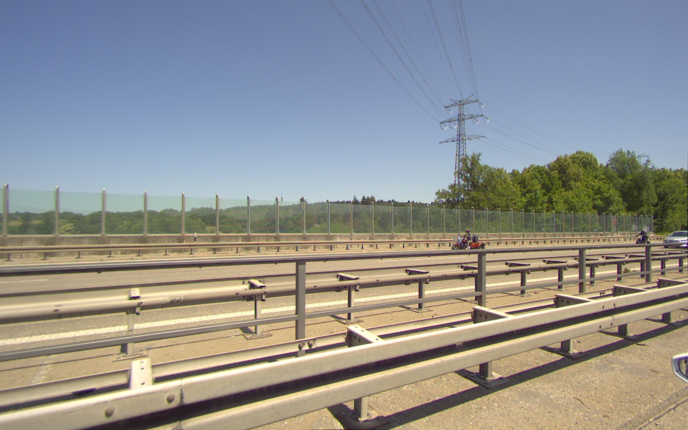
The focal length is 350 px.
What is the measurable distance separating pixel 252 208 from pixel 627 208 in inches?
2404

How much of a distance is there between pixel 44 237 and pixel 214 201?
8.53 metres

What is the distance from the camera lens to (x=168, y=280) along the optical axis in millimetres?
9869

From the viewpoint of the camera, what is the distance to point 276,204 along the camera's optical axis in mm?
24493

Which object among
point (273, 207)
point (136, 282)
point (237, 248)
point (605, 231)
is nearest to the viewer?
point (136, 282)

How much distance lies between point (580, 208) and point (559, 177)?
18.6 m

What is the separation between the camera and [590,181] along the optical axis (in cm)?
5946

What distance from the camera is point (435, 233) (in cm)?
3202

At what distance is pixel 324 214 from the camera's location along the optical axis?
26.7 m

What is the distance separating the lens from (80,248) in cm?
1787

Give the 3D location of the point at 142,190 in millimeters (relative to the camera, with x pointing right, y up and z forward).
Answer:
(-11785, 1513, 20327)

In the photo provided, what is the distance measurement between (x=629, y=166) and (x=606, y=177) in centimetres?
345

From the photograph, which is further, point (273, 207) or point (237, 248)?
point (273, 207)

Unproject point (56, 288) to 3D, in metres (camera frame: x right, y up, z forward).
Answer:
(-6.97, -1.65, 8.48)

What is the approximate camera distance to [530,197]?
2205 inches

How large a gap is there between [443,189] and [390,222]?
42.4 metres

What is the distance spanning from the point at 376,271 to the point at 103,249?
19.5 meters

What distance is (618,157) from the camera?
58.4 meters

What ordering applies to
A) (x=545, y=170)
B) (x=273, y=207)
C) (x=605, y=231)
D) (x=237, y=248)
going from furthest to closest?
1. (x=545, y=170)
2. (x=605, y=231)
3. (x=273, y=207)
4. (x=237, y=248)

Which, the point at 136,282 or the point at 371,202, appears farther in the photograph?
the point at 371,202

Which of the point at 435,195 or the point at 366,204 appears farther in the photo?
the point at 435,195

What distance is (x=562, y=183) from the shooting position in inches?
2645

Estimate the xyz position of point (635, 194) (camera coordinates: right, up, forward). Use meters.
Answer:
(47.13, 3.58, 57.53)
